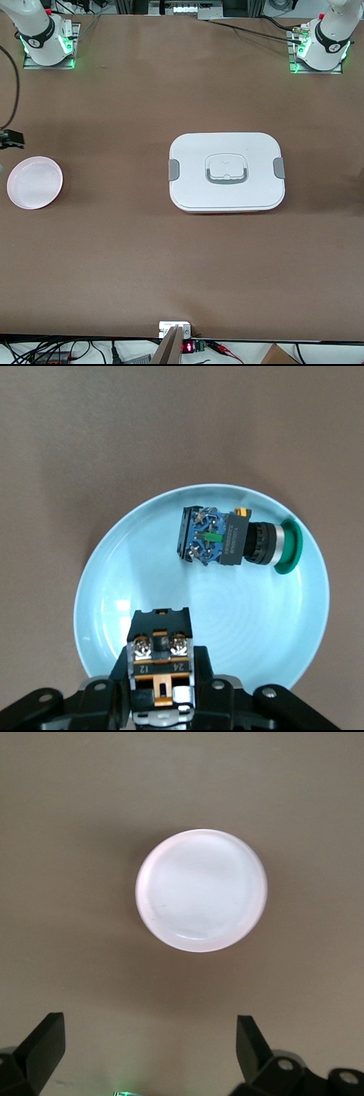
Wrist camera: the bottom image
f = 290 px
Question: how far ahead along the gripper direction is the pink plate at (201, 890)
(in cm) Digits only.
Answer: 28.3

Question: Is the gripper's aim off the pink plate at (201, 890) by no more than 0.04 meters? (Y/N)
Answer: N

